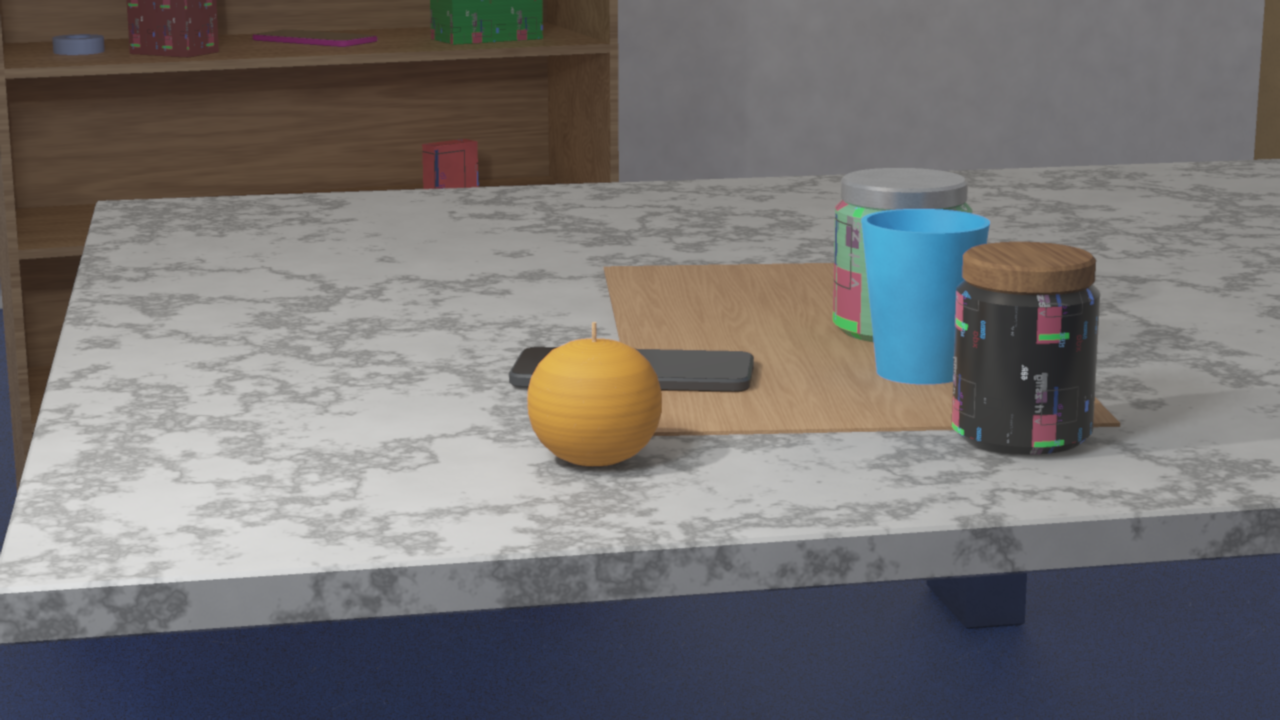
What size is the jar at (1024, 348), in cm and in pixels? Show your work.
Real size: about 11.5 cm
Edges: (1020, 453), (1030, 242)
Size in pixels = sqrt((1030 - 1020)^2 + (453 - 242)^2) = 211 px
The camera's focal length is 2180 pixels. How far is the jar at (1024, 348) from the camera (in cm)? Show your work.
Distance = focal length * real size / size in pixels = 2180 * 11.5 / 211 = 118.8 cm
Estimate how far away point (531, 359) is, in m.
1.32
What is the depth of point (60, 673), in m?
2.56
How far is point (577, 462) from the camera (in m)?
1.14
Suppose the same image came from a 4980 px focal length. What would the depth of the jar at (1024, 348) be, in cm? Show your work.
Distance = focal length * real size / size in pixels = 4980 * 11.5 / 211 = 271.4 cm
